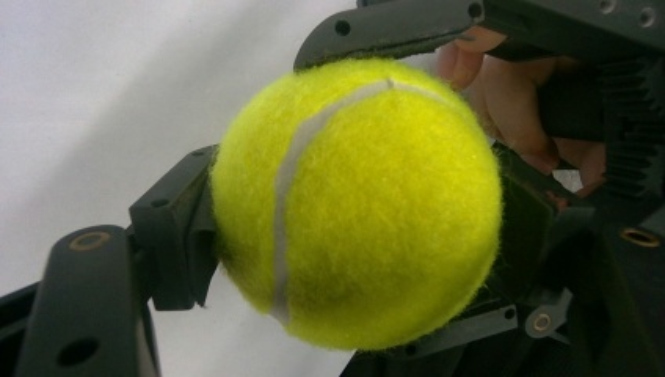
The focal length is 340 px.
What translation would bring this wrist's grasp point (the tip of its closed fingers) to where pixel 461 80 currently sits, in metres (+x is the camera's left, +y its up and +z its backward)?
(-0.040, 0.033, -0.010)

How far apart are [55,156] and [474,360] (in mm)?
308

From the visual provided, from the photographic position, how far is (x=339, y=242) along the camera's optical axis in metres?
0.052

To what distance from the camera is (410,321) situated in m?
0.060

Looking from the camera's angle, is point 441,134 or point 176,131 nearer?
point 441,134

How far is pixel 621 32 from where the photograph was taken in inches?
3.09

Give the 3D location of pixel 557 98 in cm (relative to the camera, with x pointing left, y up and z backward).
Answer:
(-8.6, 3.5, -13.0)

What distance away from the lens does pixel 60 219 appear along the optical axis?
132mm

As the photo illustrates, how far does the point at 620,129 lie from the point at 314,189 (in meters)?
0.100

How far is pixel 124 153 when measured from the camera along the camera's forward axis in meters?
0.137

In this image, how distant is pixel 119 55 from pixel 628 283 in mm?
165

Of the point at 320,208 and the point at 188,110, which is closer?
the point at 320,208

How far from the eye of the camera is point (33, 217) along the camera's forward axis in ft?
0.422

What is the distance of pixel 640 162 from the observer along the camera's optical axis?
0.093m

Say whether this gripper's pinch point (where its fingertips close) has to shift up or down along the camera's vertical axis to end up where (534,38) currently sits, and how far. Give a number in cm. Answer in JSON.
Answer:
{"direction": "up", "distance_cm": 3.3}

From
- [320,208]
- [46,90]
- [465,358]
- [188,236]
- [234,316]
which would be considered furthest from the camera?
[465,358]

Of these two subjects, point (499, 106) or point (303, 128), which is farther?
point (499, 106)

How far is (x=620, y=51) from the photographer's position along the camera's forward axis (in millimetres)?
85

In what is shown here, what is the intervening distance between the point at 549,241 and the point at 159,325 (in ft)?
0.518

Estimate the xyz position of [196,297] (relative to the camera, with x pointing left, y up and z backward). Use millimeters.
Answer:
(31, -25, -78)

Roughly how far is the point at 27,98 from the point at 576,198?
17.4 centimetres

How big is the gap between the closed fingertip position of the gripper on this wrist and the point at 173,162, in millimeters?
82

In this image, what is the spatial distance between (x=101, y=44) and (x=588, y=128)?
18.2cm

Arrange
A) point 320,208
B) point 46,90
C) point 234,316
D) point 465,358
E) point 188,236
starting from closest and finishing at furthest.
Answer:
point 320,208 < point 188,236 < point 46,90 < point 234,316 < point 465,358

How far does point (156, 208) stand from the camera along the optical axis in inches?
2.73

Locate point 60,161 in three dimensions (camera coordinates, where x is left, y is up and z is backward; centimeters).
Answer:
(10.4, 1.1, -12.9)

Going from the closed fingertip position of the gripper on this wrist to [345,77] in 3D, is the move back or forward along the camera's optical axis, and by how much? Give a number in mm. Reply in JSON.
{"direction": "back", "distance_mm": 50}
